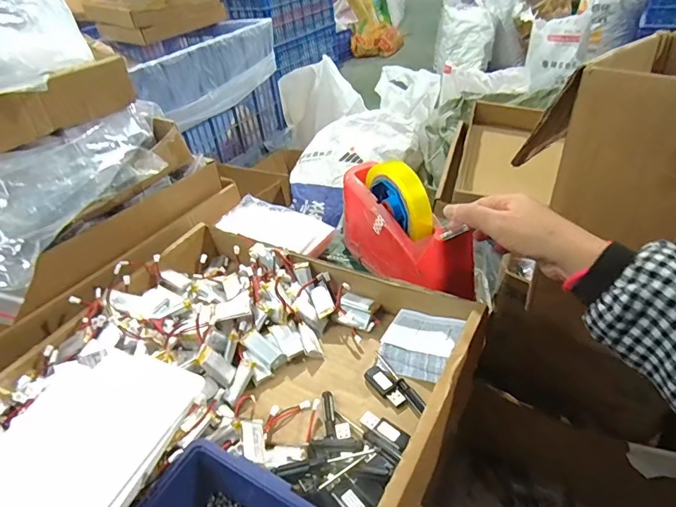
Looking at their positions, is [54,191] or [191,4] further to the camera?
[191,4]

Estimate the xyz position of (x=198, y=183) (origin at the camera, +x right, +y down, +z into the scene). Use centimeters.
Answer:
(-19.2, -9.6, 58.5)

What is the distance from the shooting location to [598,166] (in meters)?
0.470

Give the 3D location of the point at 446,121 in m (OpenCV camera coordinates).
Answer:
(0.322, -0.392, 1.270)

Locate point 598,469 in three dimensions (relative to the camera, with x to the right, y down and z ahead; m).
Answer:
(0.563, 0.468, 0.920)

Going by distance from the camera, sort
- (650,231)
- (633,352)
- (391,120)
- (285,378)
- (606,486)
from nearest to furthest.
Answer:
(633,352)
(285,378)
(650,231)
(606,486)
(391,120)

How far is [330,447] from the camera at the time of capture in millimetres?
346

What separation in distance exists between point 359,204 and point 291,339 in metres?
0.177

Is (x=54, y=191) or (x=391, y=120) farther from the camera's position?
(x=391, y=120)

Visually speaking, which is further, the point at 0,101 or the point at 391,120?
the point at 391,120

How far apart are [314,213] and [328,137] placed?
0.282 m

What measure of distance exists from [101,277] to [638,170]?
0.609 m

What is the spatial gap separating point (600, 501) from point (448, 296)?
2.787 ft

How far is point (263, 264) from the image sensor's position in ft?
1.627

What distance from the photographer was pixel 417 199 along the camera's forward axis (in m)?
0.445

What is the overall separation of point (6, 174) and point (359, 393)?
418mm

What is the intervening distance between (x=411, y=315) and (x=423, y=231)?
0.090 m

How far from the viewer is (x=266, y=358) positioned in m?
0.421

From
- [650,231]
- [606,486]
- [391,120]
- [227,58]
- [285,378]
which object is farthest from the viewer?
[227,58]

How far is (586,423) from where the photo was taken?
0.760 meters

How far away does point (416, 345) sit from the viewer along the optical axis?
40.5 centimetres

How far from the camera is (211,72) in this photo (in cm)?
140.7

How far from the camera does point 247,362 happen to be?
41.3 centimetres
